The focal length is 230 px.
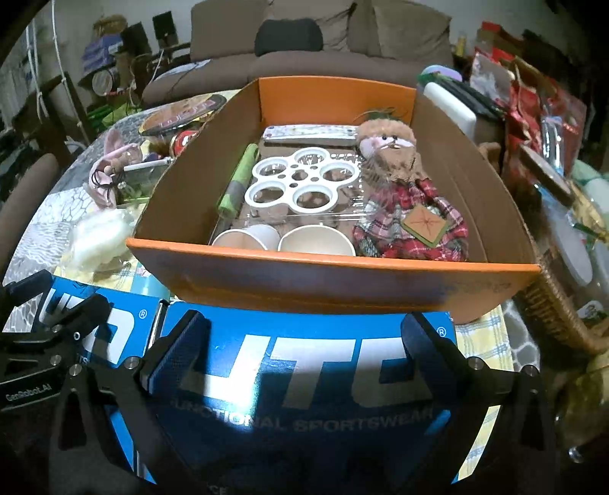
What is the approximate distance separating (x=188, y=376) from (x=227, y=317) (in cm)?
3.8

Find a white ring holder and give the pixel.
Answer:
(300,183)

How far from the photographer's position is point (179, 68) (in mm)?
921

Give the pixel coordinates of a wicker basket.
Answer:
(559,305)

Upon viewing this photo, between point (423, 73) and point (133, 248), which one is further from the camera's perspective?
point (423, 73)

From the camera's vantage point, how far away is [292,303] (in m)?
0.13

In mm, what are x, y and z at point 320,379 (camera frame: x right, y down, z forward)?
(8, 62, 95)

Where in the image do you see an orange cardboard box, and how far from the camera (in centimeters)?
(327, 274), 9.9 centimeters

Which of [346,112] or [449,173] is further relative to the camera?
[346,112]

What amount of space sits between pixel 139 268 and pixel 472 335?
28.8cm

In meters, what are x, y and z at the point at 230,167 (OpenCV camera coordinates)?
(-0.079, -0.085, 0.238)

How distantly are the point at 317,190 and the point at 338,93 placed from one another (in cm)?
18.2

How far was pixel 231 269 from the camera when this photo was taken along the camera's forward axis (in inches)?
4.07

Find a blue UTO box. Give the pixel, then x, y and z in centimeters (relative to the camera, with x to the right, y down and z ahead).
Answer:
(304, 381), at (0.1, 6.2, 9.5)

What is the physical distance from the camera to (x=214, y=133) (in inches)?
7.58

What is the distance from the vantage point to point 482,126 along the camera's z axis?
9.38 inches

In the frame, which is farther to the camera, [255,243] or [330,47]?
[330,47]

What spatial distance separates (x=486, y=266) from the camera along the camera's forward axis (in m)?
0.09

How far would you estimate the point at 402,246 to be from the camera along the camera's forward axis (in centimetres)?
18.3

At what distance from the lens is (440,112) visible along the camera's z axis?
8.54 inches

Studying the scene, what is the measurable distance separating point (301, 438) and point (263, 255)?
3.28 inches

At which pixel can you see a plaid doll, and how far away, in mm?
(403, 202), 212 mm
